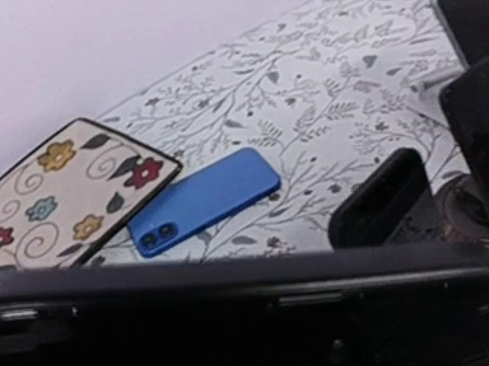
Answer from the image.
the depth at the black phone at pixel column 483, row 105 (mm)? 322
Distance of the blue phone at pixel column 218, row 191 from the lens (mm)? 483
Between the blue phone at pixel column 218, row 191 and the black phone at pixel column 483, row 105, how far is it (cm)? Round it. 25
